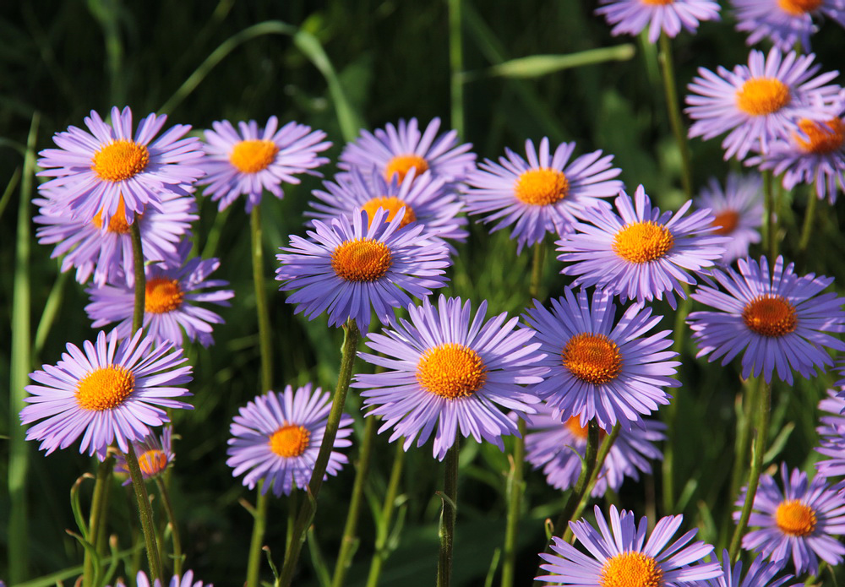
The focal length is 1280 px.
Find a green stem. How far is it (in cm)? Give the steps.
Position in the image: (755, 468)
Endpoints: (733, 562), (770, 385)
Size in pixels = √((770 - 733)² + (562 - 385)²) = 181 px
True size ≈ 4.5 cm
Depth = focal length · true size / size in pixels = 1280 · 4.5 / 181 = 31.8 cm
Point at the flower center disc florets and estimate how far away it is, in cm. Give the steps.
Position in the image: (451, 371)
Endpoints: (417, 368), (486, 374)
Size in pixels = √((486 - 417)² + (374 - 368)²) = 69 px
True size ≈ 1.6 cm
Depth = focal length · true size / size in pixels = 1280 · 1.6 / 69 = 29.7 cm
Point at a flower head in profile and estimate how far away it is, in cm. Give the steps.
Position in the image: (450, 375)
Endpoints: (352, 385), (543, 368)
Size in pixels = √((543 - 352)² + (385 - 368)²) = 192 px
True size ≈ 4.4 cm
Depth = focal length · true size / size in pixels = 1280 · 4.4 / 192 = 29.3 cm
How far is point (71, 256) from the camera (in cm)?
35.1
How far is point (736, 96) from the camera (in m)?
0.420
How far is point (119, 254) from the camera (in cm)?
35.0
